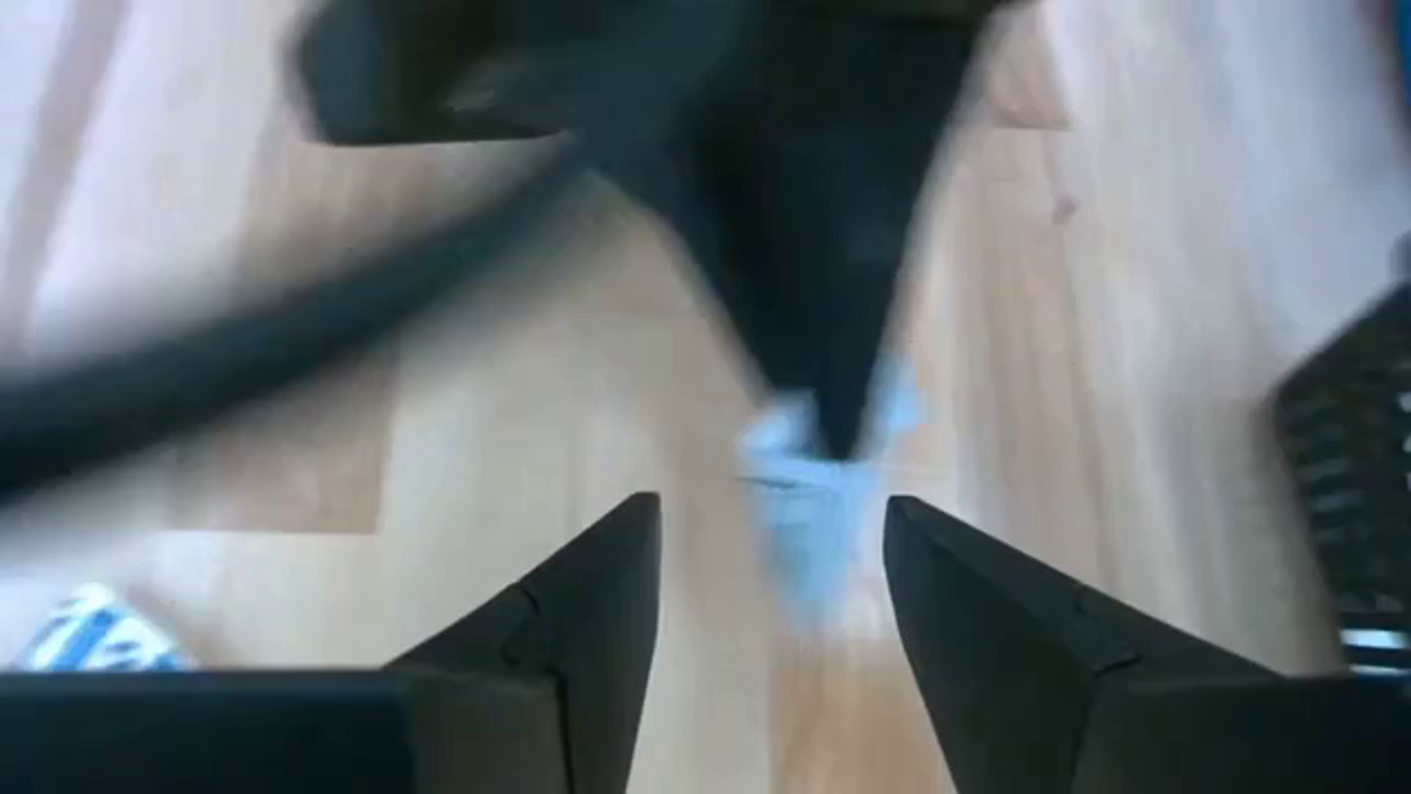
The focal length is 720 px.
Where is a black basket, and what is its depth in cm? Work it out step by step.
Location: (1345, 398)
Opposite edges: (1343, 334), (1343, 645)
Size in pixels = 645 - 334 = 311 px
Actual size ≈ 6.6 cm
Depth = focal length × actual size / size in pixels = 720 × 6.6 / 311 = 15.3 cm
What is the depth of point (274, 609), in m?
0.150
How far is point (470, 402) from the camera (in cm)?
16.5
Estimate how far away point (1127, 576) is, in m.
0.159
